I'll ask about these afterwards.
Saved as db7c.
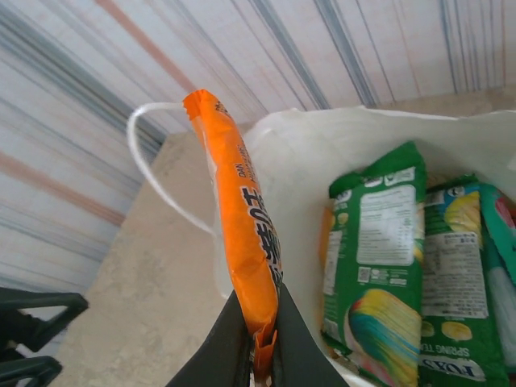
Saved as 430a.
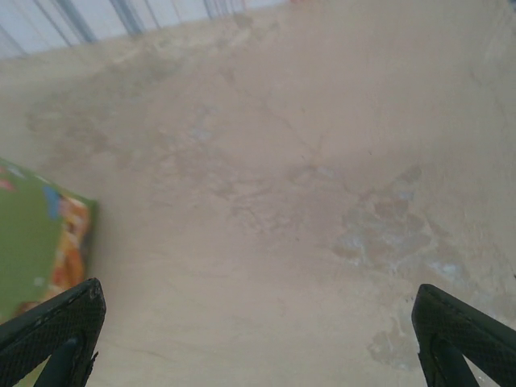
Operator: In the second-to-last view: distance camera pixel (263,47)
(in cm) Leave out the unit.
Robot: 51.1
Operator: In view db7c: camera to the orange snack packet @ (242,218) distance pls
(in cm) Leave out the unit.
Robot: 8.3
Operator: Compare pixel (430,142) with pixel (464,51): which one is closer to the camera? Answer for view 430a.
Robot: pixel (430,142)
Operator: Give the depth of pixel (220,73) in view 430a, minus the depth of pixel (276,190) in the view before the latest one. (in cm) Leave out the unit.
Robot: 12.2
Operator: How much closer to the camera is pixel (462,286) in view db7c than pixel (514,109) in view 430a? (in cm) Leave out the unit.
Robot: 9.2
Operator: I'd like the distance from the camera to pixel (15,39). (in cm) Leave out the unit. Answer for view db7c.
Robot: 68.5
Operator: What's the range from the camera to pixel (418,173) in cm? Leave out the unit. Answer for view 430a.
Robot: 29.6
